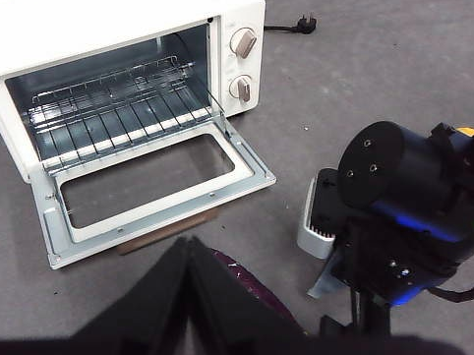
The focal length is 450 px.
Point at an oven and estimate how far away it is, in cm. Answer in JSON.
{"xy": [115, 68], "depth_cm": 75.1}
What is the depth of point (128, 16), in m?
0.556
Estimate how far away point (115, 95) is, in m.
0.714
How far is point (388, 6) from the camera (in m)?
0.930
